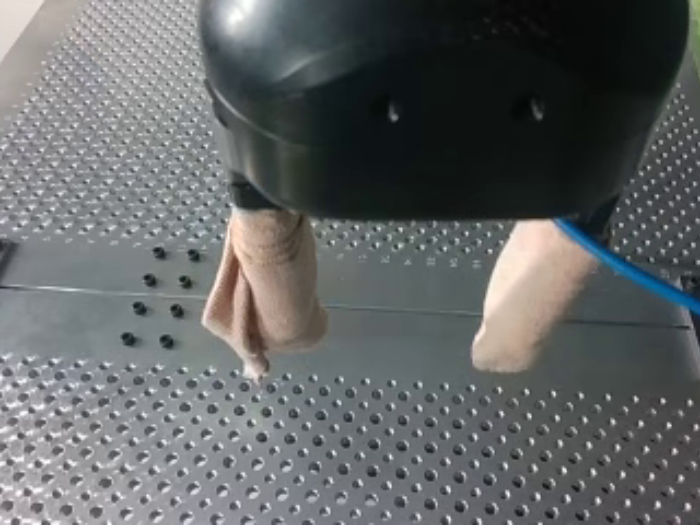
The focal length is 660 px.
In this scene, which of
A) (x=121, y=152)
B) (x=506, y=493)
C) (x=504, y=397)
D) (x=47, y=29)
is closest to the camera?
(x=506, y=493)

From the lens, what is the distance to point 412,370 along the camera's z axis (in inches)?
19.88

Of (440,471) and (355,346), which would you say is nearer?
(440,471)

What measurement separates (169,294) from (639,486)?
38.6 cm

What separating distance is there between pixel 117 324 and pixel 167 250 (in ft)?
0.272

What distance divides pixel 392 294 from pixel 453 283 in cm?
5.3

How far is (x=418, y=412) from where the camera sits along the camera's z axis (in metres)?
0.481

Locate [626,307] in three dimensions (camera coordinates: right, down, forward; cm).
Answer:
(22.8, 3.7, 54.1)

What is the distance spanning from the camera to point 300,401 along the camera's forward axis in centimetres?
48.9

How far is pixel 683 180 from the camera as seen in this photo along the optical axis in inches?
25.13

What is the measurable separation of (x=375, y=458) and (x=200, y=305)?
19.5cm

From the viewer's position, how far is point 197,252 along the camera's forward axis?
23.05 inches

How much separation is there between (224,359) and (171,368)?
0.130ft

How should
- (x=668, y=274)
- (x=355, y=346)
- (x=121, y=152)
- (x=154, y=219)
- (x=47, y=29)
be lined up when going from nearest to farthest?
1. (x=355, y=346)
2. (x=668, y=274)
3. (x=154, y=219)
4. (x=121, y=152)
5. (x=47, y=29)

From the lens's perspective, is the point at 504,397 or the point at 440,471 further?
the point at 504,397

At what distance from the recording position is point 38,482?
1.486 feet

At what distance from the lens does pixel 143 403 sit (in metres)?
0.491

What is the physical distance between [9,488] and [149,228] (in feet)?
0.803

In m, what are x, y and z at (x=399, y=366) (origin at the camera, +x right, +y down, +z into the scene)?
(0.038, 0.080, 0.508)

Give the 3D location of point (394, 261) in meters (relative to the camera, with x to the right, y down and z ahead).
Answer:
(0.039, -0.001, 0.578)

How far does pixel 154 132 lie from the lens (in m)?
0.694

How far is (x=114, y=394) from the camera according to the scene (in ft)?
1.626

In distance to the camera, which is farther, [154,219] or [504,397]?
[154,219]
